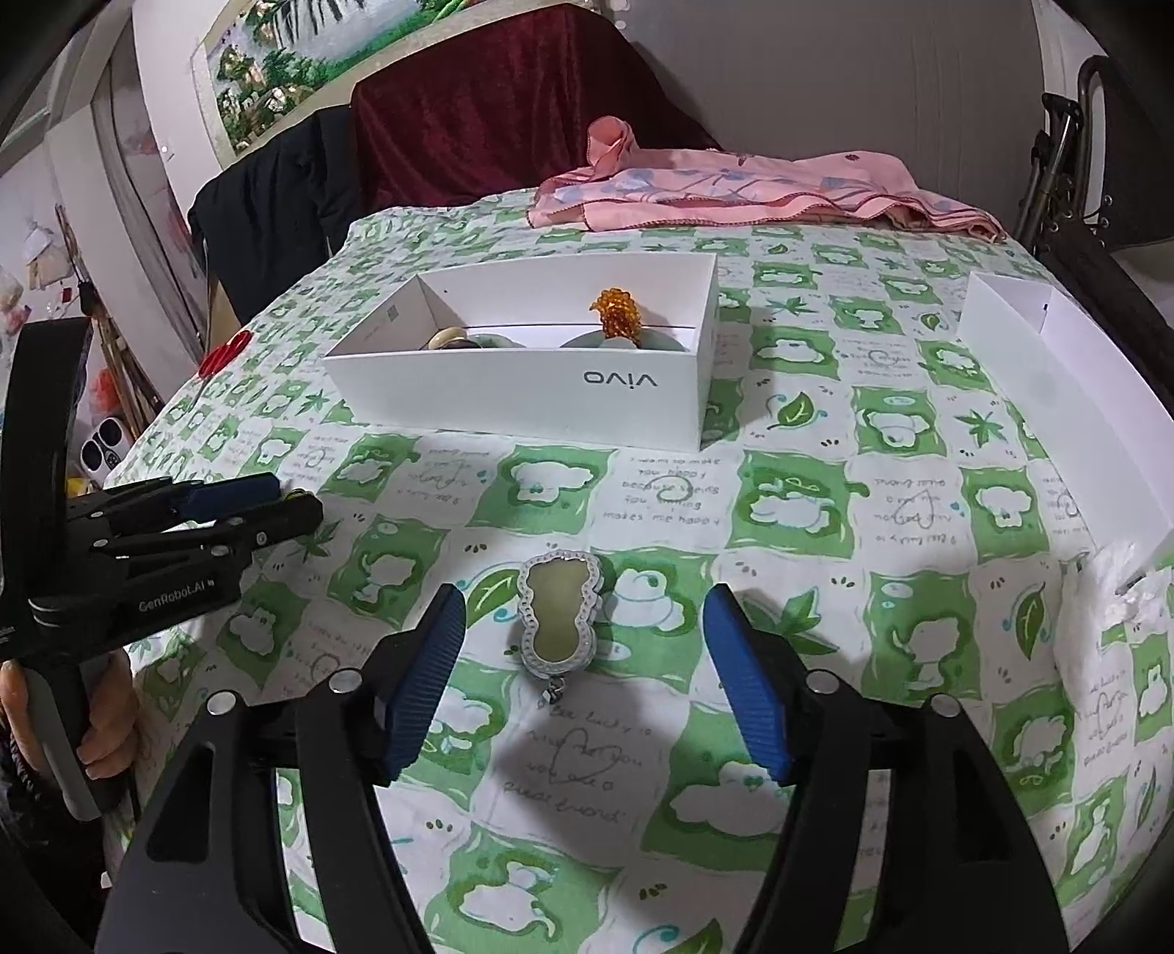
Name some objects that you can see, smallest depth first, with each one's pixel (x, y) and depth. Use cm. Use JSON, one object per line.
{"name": "white vivo box", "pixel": [541, 389], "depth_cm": 17.1}
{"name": "orange amber figurine", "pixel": [618, 312], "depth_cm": 20.4}
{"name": "red scissors", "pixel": [219, 358], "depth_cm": 41.0}
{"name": "pink cloth", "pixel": [624, 185], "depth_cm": 41.8}
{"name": "black garment", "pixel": [277, 214], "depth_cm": 69.1}

